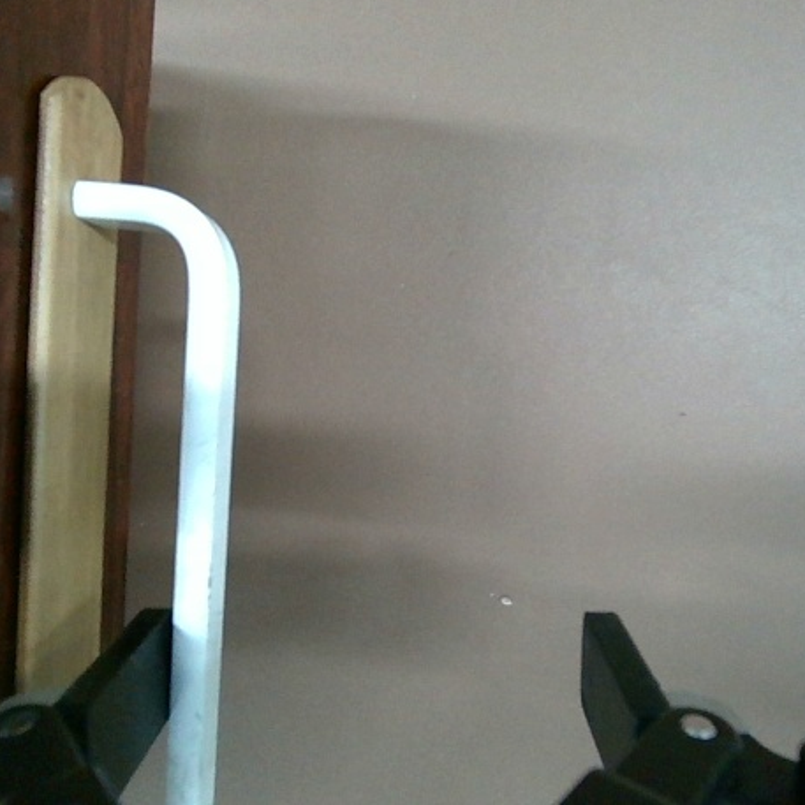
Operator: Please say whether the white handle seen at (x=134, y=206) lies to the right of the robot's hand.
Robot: No
